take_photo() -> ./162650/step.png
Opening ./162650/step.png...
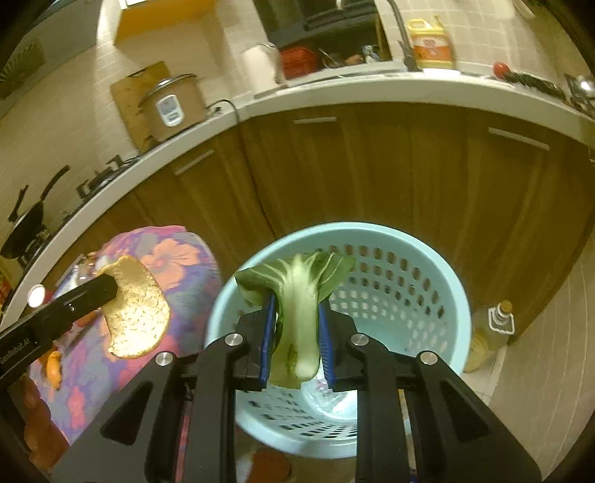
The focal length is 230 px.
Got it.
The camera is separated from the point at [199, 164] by 61.5cm.
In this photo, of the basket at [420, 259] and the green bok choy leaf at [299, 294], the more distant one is the basket.
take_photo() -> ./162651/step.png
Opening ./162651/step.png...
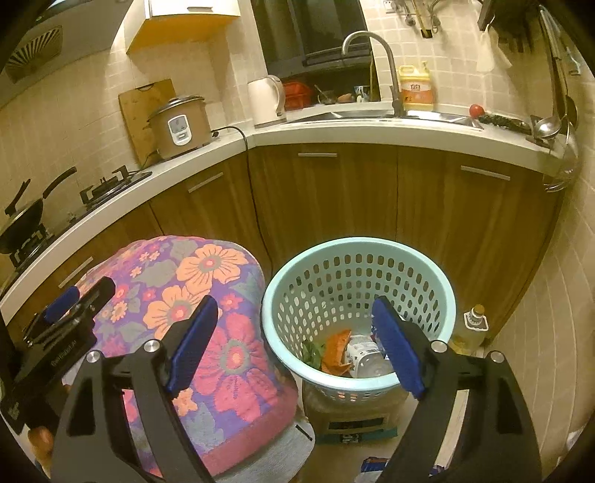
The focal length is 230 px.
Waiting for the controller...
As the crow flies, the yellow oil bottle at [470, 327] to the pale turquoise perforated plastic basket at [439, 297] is 45.7cm.
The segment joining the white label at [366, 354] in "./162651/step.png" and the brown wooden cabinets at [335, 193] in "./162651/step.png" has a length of 52.7cm.
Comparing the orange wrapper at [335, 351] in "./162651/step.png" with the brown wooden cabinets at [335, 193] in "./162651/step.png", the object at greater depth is the brown wooden cabinets.
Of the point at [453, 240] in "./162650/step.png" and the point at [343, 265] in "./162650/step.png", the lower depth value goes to the point at [343, 265] in "./162650/step.png".
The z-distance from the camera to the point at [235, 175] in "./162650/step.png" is 71.8cm.
